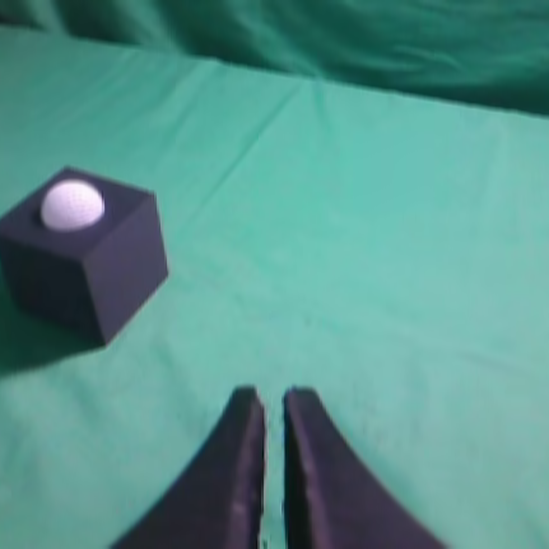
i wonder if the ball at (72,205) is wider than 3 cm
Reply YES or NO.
YES
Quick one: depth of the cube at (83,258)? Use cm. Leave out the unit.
39.4
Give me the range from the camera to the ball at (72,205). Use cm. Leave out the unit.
41.7
